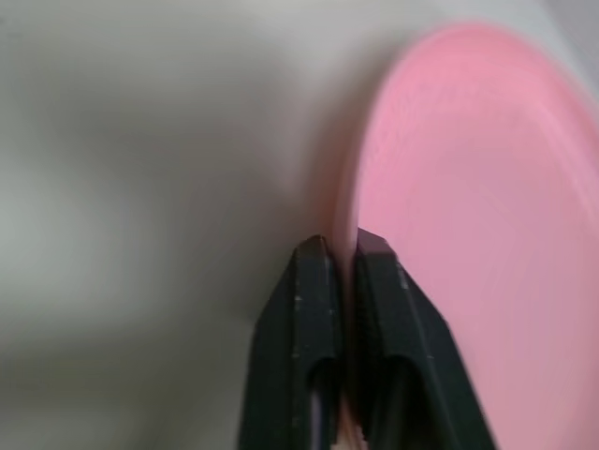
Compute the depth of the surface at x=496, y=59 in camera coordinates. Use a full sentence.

From the viewpoint of this photo, the surface at x=496, y=59 is 15.7 centimeters away.

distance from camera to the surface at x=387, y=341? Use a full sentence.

Along the camera's viewing axis, the surface at x=387, y=341 is 6.1 centimeters out.

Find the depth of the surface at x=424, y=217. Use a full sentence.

The surface at x=424, y=217 has a depth from the camera of 12.4 centimeters.

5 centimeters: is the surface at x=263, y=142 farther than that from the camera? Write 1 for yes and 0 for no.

1

